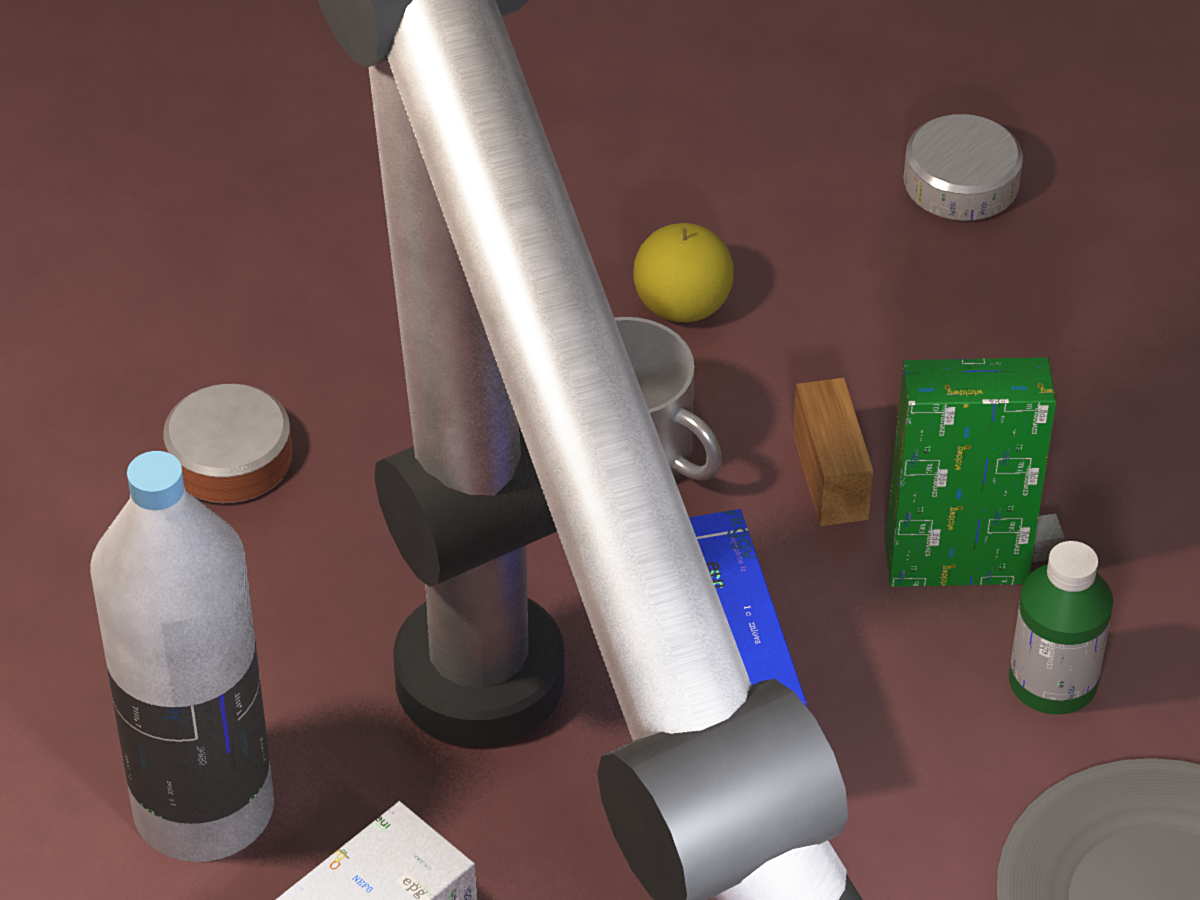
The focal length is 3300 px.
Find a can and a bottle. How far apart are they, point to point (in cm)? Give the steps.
Can: at (963, 167), depth: about 239.3 cm
Bottle: at (183, 668), depth: about 188.4 cm
Gap across the image: about 60.0 cm
Depth gap = 239.3 - 188.4 = 50.9 cm
Total distance = sqrt(gap across the image^2 + depth gap^2) = sqrt(60.0^2 + 50.9^2) = 78.7 cm
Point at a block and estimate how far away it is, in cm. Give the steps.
Pixel: (832, 452)
Edges: (812, 382), (853, 521)
Apparent span = sqrt((853 - 812)^2 + (521 - 382)^2) = 145 px
Physical span: about 9.9 cm
Distance = focal length * physical span / apparent span = 3300 * 9.9 / 145 = 225.3 cm
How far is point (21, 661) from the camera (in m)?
2.129
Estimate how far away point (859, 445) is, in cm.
219.0
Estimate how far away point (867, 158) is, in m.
2.450
